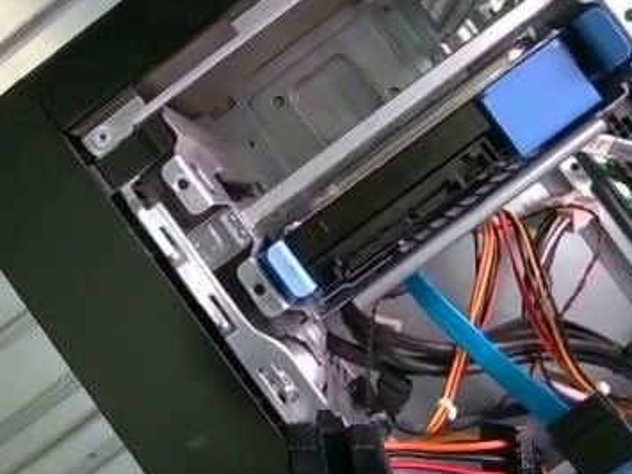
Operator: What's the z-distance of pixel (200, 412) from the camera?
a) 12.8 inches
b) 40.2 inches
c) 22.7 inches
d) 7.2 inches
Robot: d)
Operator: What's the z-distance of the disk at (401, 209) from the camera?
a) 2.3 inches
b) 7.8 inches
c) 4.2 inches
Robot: b)
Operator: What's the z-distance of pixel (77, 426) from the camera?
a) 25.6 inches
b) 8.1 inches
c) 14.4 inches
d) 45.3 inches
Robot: c)
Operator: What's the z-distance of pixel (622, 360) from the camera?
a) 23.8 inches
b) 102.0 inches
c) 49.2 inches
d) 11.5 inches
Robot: d)
